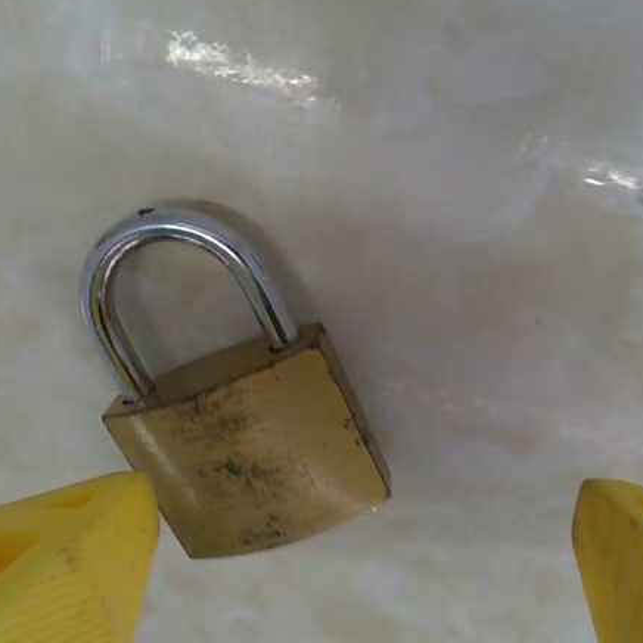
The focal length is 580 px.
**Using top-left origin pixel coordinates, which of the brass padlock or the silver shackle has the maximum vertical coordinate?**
the brass padlock

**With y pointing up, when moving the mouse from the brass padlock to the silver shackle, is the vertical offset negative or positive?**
positive

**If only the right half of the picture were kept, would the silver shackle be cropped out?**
yes

